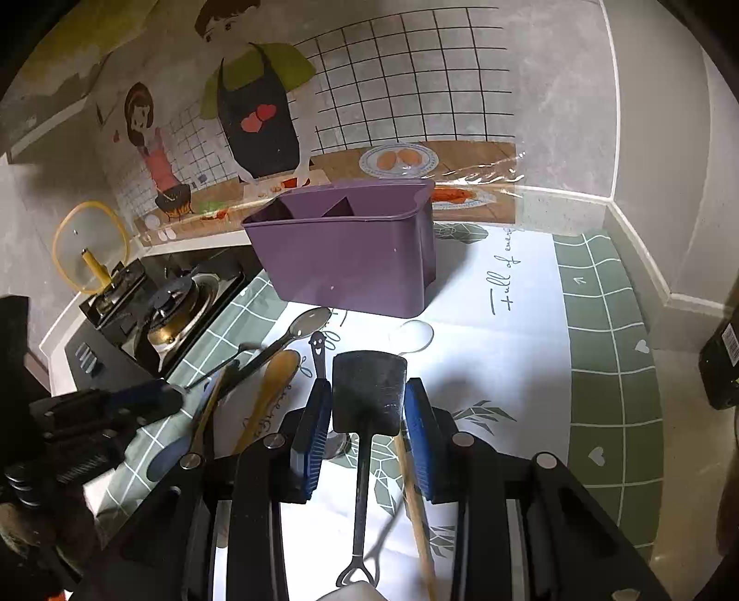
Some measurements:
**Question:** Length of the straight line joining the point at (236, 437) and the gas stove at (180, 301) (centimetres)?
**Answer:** 22.3

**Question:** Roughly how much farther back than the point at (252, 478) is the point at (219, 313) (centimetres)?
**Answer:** 27.6

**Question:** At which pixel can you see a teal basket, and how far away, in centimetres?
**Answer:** No teal basket in view.

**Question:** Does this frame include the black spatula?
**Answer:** Yes.

